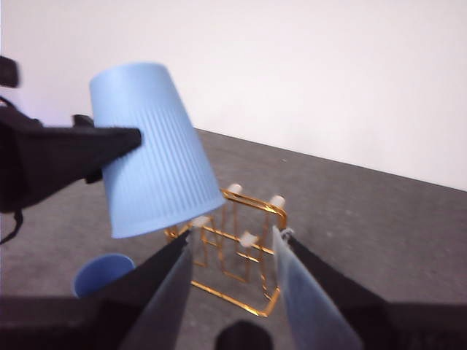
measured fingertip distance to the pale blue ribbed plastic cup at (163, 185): 8.5 centimetres.
